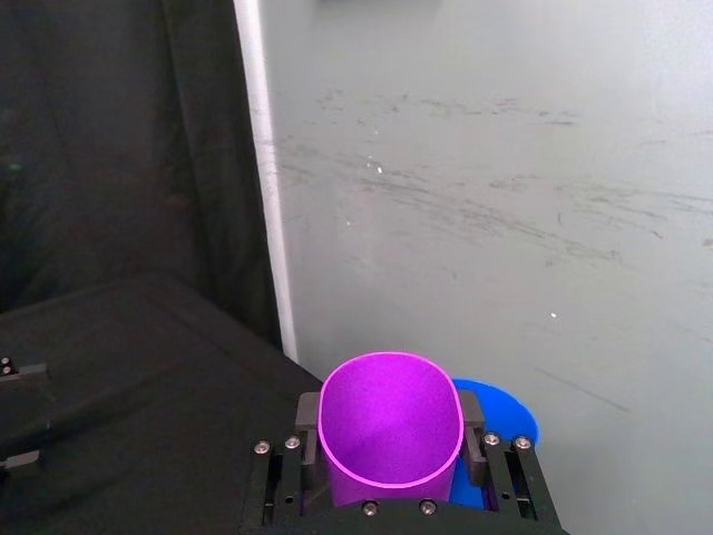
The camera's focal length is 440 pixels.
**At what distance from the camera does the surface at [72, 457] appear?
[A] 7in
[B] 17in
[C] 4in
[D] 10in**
B

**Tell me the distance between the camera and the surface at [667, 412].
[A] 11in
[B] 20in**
B

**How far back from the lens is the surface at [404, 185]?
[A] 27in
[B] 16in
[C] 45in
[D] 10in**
A

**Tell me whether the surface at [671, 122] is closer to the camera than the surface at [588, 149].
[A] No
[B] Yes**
B

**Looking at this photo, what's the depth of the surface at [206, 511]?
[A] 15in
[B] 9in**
A

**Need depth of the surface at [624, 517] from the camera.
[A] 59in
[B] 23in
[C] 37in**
B

